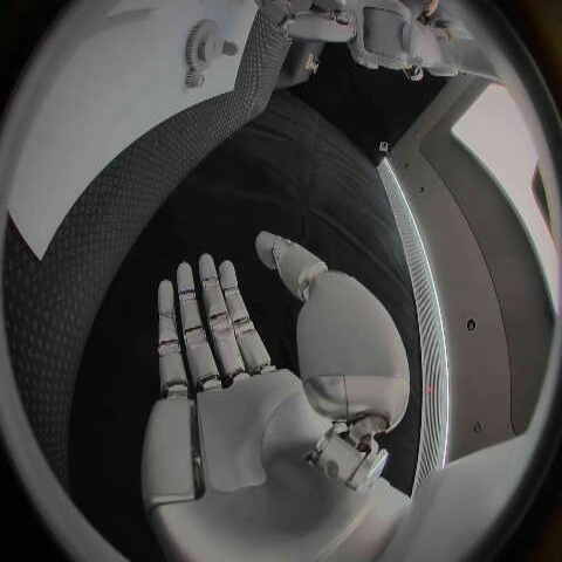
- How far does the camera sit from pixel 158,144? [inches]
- The depth is 6 in.
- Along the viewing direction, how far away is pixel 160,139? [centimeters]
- I'd say 14 cm.
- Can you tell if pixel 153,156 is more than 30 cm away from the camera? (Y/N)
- N
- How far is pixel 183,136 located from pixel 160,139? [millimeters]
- I get 54 mm.
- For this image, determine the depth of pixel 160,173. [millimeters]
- The camera is 181 mm from pixel 160,173.
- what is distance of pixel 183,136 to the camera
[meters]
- 0.18 m.
